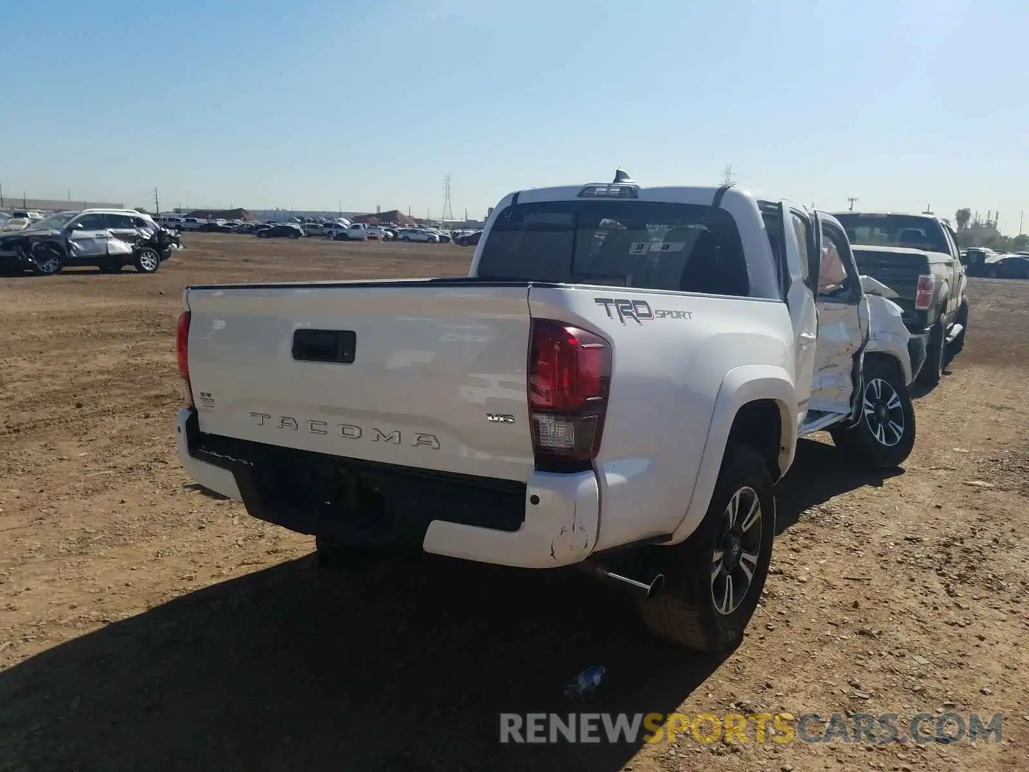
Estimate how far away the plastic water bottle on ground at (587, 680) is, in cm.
355.5
